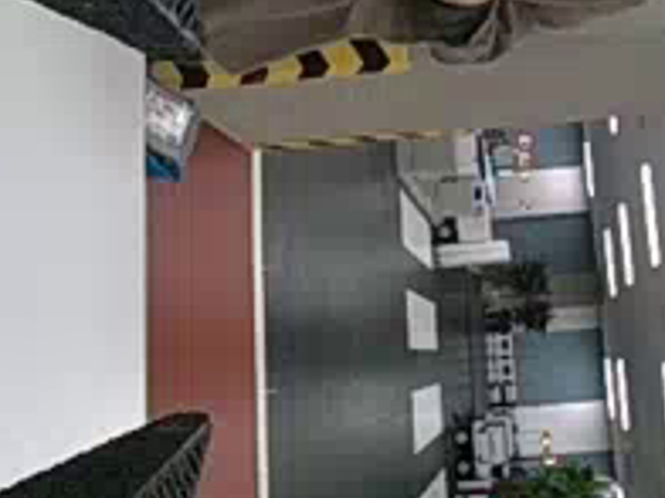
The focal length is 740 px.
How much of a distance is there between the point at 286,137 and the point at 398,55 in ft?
2.658

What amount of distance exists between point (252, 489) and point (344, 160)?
8.201ft

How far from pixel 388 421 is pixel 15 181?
5232 millimetres

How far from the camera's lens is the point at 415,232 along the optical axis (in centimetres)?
763.3

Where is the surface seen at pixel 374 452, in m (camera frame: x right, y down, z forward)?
(0.303, 1.371, 5.046)

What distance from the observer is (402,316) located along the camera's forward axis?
648.8 cm

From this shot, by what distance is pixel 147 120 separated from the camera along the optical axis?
2218 millimetres

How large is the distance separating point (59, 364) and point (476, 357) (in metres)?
11.189

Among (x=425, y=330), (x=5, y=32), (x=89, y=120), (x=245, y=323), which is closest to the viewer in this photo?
(x=5, y=32)

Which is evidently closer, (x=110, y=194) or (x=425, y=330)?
(x=110, y=194)

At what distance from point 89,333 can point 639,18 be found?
196.5cm

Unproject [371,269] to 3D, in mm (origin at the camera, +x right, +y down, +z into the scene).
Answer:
(302, 146, 5425)

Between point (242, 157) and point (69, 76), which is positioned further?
point (242, 157)

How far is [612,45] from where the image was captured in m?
2.108

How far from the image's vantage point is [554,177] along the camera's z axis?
11.232 metres

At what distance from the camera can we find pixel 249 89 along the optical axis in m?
2.464

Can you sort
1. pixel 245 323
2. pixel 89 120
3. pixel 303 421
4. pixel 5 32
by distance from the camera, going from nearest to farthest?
pixel 5 32
pixel 89 120
pixel 245 323
pixel 303 421

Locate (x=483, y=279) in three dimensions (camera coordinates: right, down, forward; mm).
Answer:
(2417, 489, 11590)

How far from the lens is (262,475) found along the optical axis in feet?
10.203

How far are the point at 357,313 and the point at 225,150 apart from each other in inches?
85.59

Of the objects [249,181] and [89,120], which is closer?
[89,120]

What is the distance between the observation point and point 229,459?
9.186 ft

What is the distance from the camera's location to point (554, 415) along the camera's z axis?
430.31 inches
